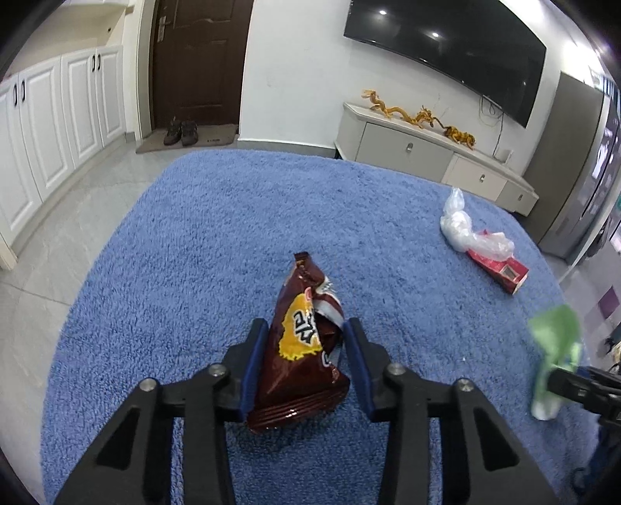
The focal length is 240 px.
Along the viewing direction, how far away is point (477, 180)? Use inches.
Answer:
48.6 in.
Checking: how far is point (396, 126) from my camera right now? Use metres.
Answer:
1.006 m.
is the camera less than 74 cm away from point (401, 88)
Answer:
No.
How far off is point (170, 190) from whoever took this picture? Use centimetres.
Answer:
21.4 cm.
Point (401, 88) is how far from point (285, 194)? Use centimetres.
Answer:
141.0 cm.
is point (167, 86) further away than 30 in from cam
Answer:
Yes.
